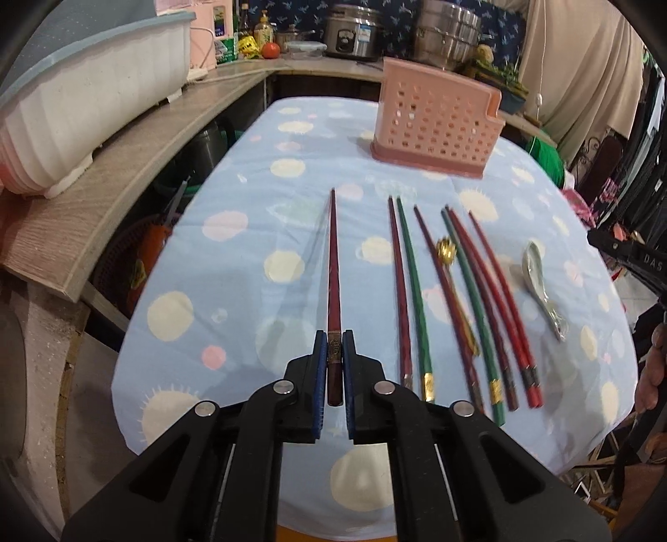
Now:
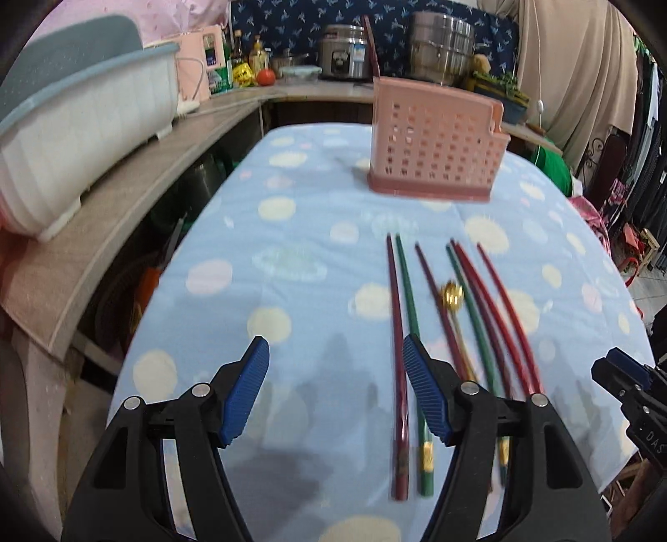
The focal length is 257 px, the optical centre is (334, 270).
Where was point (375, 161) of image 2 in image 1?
[379, 132]
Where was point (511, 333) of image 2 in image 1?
[498, 289]
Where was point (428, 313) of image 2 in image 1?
[425, 263]
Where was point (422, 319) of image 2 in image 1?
[420, 268]
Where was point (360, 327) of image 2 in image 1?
[366, 270]
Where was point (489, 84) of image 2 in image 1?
[490, 73]
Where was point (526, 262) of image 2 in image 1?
[513, 233]
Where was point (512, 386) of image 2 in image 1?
[499, 334]
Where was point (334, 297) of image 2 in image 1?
[343, 244]
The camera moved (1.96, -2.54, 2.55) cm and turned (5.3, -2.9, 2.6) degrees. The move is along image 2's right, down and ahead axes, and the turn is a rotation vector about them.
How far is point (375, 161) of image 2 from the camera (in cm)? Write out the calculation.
In image 1: (379, 132)
Lens distortion: too large to triangulate
Estimated depth ~ 29.7 cm
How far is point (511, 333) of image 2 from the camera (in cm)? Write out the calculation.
In image 1: (498, 289)
Lens distortion: too large to triangulate
Estimated depth ~ 18.6 cm
